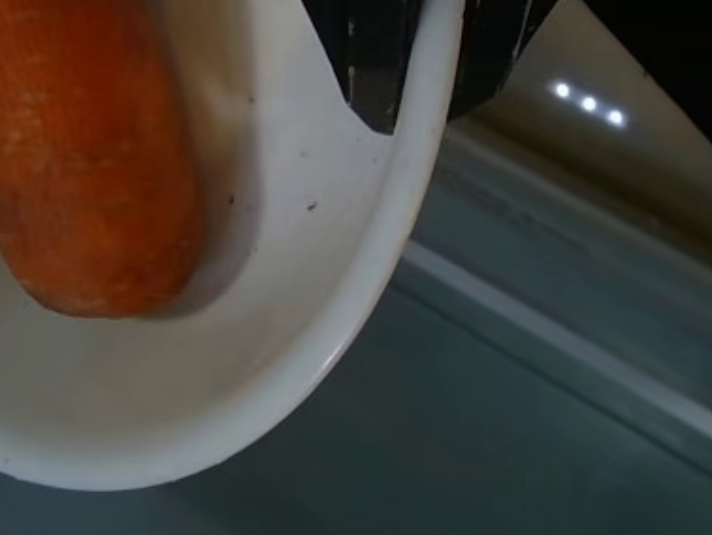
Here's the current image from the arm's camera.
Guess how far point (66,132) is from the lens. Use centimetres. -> About 11.5 centimetres.
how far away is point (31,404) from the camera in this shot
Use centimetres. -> It's about 12.2 centimetres away.
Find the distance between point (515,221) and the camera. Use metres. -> About 0.555 metres from the camera.
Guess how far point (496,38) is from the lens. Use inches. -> The depth is 2.9 inches.
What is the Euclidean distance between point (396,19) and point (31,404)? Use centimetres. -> Estimated: 8.9 centimetres.
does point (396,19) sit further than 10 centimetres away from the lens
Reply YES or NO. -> NO
